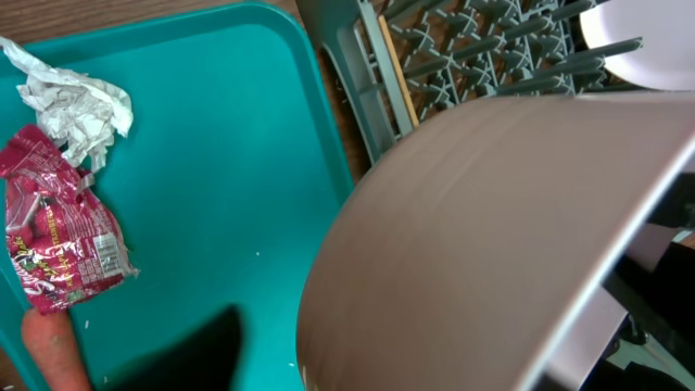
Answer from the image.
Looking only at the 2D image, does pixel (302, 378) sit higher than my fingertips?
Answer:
no
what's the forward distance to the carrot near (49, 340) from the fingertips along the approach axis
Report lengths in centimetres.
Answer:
about 11.7 centimetres
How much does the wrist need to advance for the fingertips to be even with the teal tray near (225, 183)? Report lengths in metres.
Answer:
about 0.217 metres
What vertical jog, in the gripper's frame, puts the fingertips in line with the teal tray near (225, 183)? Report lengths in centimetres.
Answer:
5.5 centimetres down
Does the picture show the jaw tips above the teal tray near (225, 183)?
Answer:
no
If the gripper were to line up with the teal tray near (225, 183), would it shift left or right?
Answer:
left
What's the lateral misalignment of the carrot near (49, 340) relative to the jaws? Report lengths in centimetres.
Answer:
22.5 centimetres to the left
